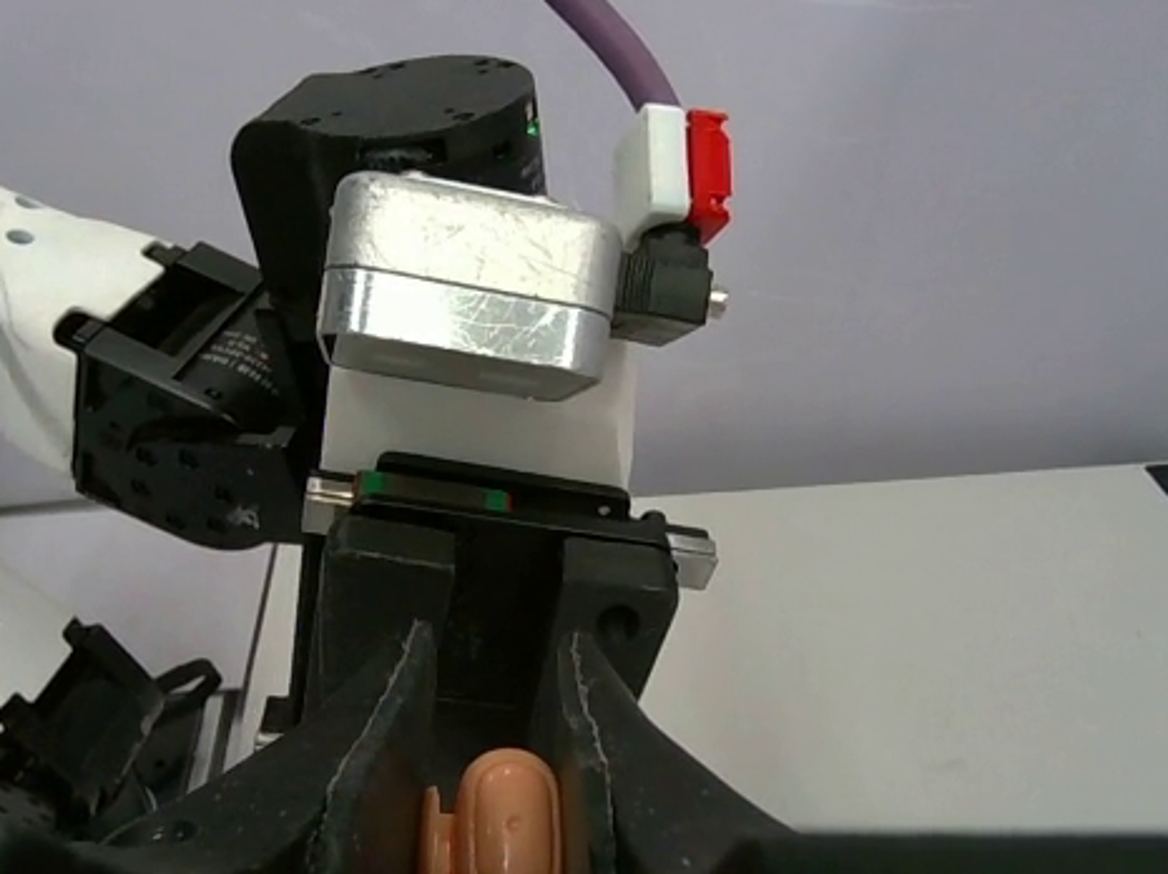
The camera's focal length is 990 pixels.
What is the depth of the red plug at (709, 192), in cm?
14.7
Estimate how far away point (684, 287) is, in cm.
15.0
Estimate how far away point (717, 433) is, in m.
0.78
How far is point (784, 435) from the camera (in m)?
0.79
